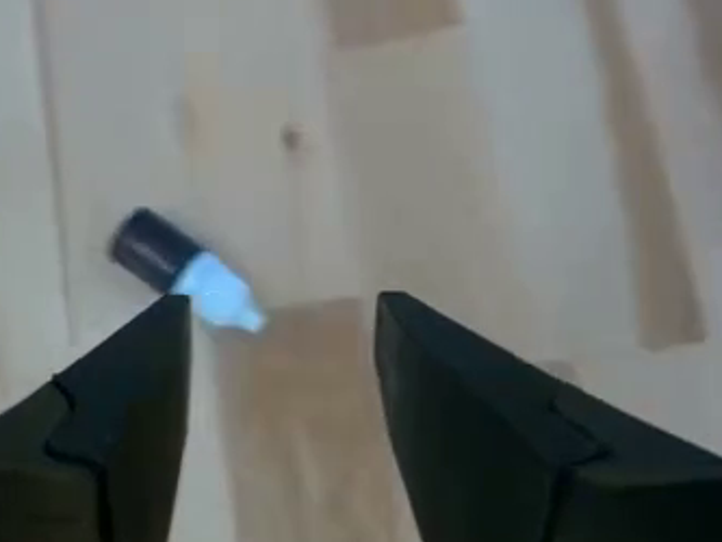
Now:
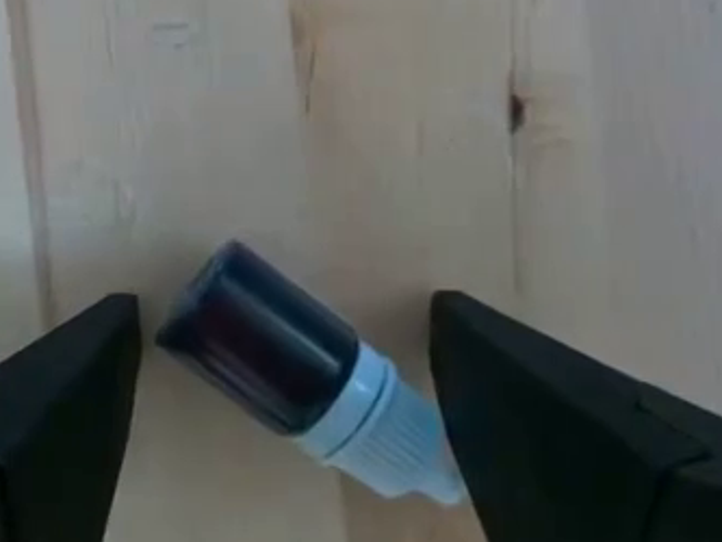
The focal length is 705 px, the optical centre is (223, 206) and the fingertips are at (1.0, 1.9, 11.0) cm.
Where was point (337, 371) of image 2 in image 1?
[177, 257]
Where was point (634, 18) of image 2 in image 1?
[347, 90]
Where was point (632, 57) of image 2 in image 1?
[348, 109]
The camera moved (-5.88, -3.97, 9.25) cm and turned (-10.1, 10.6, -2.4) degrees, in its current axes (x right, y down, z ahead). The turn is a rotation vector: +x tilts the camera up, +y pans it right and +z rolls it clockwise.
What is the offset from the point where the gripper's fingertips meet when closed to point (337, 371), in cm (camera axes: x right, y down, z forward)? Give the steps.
In image 1: (177, 257)
Lens distortion: small
With the camera's turn undone = (177, 257) rotated by (10.1, -10.6, 2.4) degrees = (43, 127)
Disparity in x = 43 - 337 = -294 px
Pixels from centre = 43 - 223 = -180 px
Depth = (focal length × move right - pixels from centre × move ahead) / disparity = (705 × (-5.88) - (-180) × 9.25) / (-294) = (-4145.4 - (-1665)) / (-294) = -2480.4 / (-294) = 8.4 cm
Right of the camera = (x - centre x) × depth / focal length = (337 - 223) × 8.4 / 705 = 1.4 cm
Down from the camera = (y - centre y) × depth / focal length = (371 - 206) × 8.4 / 705 = 2.0 cm
From the fingertips = (right, down, depth) - fingertips = (1.4, 2.0, 8.4) - (1.0, 1.9, 11.0) = (0.4, 0.1, -2.6) cm
Is that point where the fingertips would close? yes
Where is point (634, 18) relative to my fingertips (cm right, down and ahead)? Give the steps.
In image 1: (347, 90)
Lens distortion: small
With the camera's turn undone = (347, 90) rotated by (10.1, -10.6, 2.4) degrees = (225, -37)
Disparity in x = 225 - 634 = -409 px
Pixels from centre = 225 - 223 = 2 px
Depth = (focal length × move right - pixels from centre × move ahead) / disparity = (705 × (-5.88) - 2 × 9.25) / (-409) = (-4145.4 - 18.5) / (-409) = -4163.9 / (-409) = 10.2 cm
Right of the camera = (x - centre x) × depth / focal length = (634 - 223) × 10.2 / 705 = 5.9 cm
Down from the camera = (y - centre y) × depth / focal length = (18 - 206) × 10.2 / 705 = -2.7 cm
From the fingertips = (right, down, depth) - fingertips = (5.9, -2.7, 10.2) - (1.0, 1.9, 11.0) = (4.9, -4.6, -0.8) cm
Is that point where the fingertips would close? no
